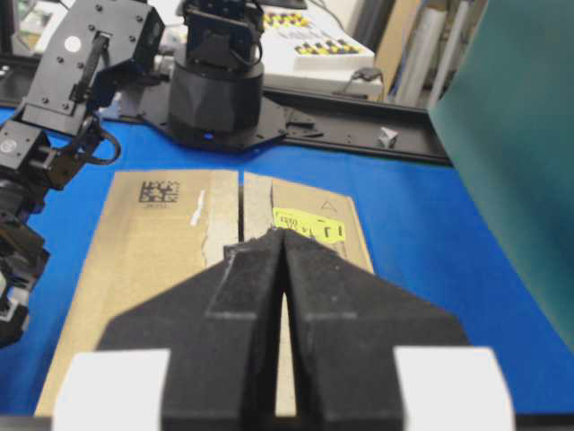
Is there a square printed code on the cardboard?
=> Yes, there is.
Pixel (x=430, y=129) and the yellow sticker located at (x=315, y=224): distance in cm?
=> 56.8 centimetres
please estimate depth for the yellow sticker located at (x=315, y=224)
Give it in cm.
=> 47.1 centimetres
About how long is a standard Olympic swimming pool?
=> A standard Olympic swimming pool is 50 metres long.
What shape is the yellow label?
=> Roughly rectangular
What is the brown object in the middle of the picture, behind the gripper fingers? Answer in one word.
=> Box
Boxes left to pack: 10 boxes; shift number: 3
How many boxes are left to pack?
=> There are 10 boxes left to pack.
